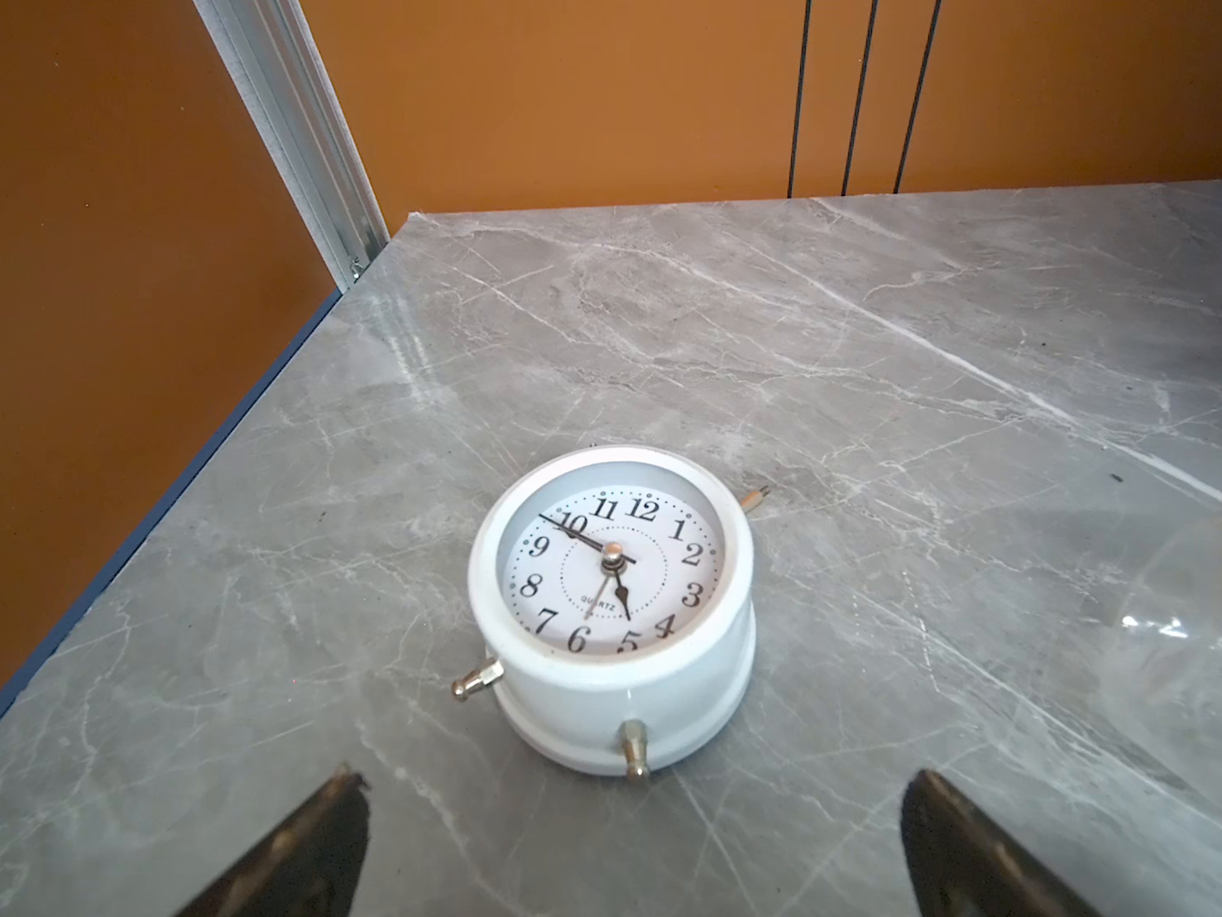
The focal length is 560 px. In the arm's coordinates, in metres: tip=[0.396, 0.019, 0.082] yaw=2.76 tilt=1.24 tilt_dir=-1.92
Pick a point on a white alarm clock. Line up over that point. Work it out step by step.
White alarm clock: at (614, 546)
Going straight down, the gripper lands at: (653, 897)
Gap right in the image ≈ -0.007 m
Gap up in the image ≈ 0.075 m
Image right, in the arm's axes = (cos(yaw), sin(yaw)) = (cos(2.76), sin(2.76)) = (-0.928, 0.372)
Image up, in the arm's axes = (-sin(yaw), cos(yaw)) = (-0.372, -0.928)
Move = gap right × image right + gap up × image up = -0.007 × (-0.928, 0.372) + 0.075 × (-0.372, -0.928) = (-0.021, -0.072) m
New position = tip + move = (0.396, 0.019) + (-0.021, -0.072) = (0.375, -0.053) m
Length of the move = √((-0.021)² + (-0.072)²) = 0.075 m
Lined up already (within 0.02 m)? 0.075 ≥ 0.02, so no
